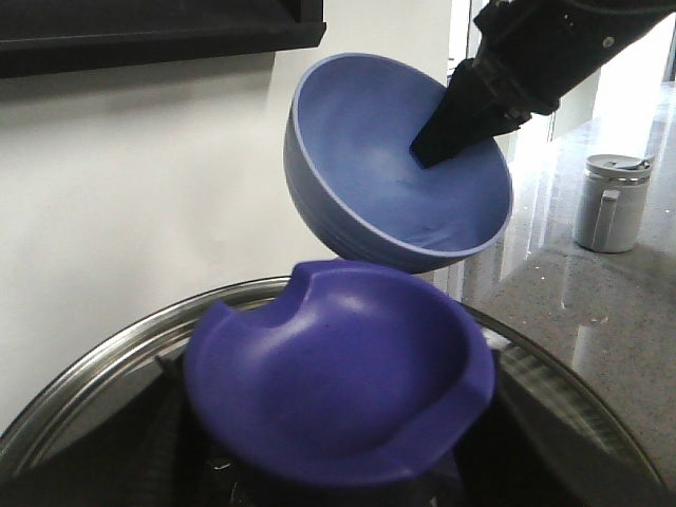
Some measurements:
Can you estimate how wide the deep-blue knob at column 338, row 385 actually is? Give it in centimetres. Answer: 4.8 centimetres
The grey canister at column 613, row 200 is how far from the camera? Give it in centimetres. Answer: 70.5 centimetres
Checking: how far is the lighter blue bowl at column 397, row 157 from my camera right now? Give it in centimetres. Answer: 35.3 centimetres
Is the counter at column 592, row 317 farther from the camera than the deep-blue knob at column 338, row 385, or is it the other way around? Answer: the counter
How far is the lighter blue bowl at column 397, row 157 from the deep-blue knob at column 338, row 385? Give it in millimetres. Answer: 277 millimetres
